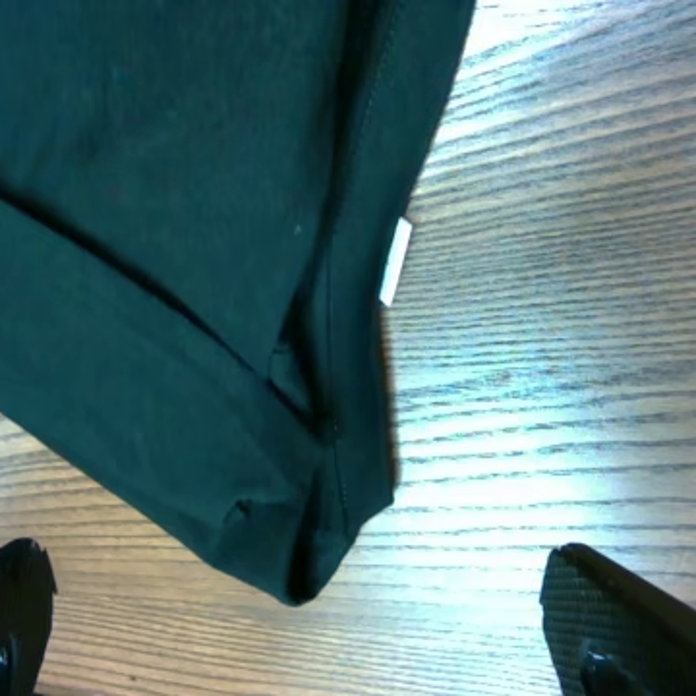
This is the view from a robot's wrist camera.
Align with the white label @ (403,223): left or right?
right
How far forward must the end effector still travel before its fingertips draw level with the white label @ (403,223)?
about 4.3 in
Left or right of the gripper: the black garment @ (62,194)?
left
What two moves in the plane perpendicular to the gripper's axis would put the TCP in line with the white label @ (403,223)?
1.2 in right, 1.1 in up
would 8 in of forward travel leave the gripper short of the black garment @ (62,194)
no
